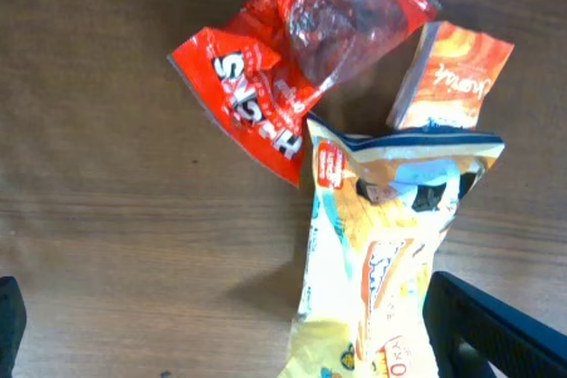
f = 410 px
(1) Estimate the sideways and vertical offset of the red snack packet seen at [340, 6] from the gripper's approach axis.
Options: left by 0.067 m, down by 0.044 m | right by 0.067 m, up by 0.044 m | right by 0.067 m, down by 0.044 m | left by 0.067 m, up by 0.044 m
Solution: right by 0.067 m, up by 0.044 m
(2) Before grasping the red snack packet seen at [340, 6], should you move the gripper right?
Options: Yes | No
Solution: Yes
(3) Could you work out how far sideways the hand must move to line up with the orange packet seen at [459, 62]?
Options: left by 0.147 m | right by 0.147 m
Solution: right by 0.147 m
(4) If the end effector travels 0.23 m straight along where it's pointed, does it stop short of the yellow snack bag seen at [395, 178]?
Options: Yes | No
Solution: No
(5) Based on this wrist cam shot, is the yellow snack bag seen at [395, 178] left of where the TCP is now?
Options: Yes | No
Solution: No
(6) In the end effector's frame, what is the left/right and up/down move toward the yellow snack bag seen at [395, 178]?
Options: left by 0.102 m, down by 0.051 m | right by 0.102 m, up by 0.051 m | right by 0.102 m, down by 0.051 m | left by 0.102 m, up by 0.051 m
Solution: right by 0.102 m, down by 0.051 m
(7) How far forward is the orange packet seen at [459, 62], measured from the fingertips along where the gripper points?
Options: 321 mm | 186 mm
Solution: 186 mm
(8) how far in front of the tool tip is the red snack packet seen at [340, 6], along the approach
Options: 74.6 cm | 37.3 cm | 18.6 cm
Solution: 18.6 cm
